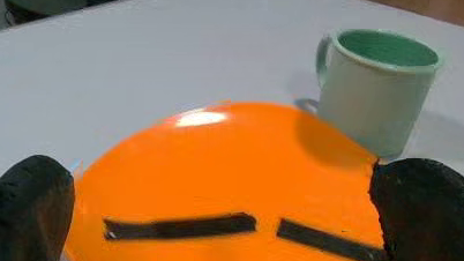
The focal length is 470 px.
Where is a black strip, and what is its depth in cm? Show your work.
Position in the image: (236, 223)
Edges: (107, 231), (255, 223)
Size in the image = √((255 − 107)² + (231 − 223)²) = 148 px
Physical size ≈ 9.2 cm
Depth = focal length × physical size / size in the image = 470 × 9.2 / 148 = 29.2 cm
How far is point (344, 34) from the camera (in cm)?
38.2
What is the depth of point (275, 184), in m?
0.328
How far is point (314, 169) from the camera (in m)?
0.341
